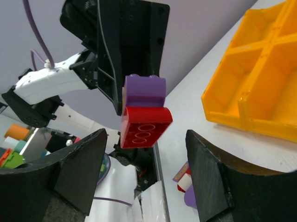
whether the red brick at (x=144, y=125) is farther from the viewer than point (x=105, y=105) No.
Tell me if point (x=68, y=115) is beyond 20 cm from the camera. Yes.
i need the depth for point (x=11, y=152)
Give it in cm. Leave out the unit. 205.2
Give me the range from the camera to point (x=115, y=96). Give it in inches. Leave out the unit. 6.8
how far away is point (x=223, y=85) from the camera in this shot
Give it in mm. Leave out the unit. 466
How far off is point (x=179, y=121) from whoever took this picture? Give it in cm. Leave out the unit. 62.0
